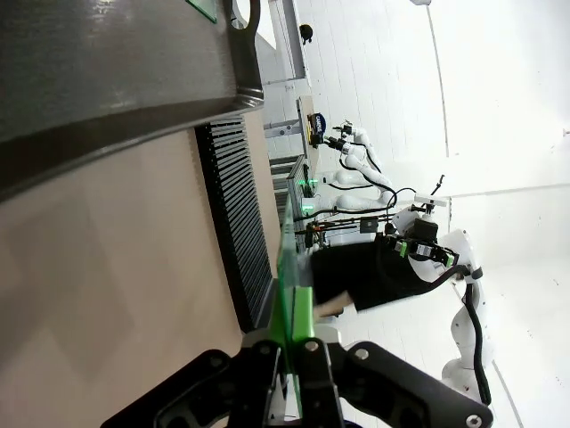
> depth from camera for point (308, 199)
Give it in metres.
It's 2.579 metres away.
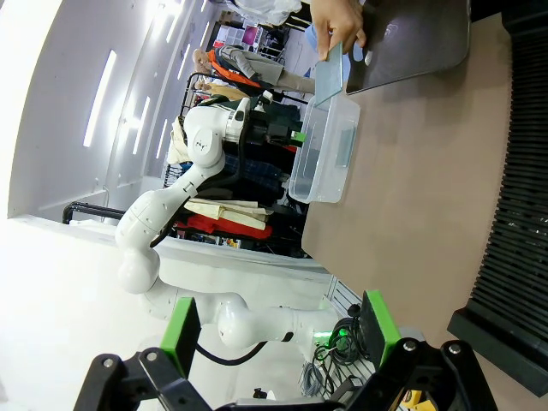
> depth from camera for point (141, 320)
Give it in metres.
It's 1.896 metres away.
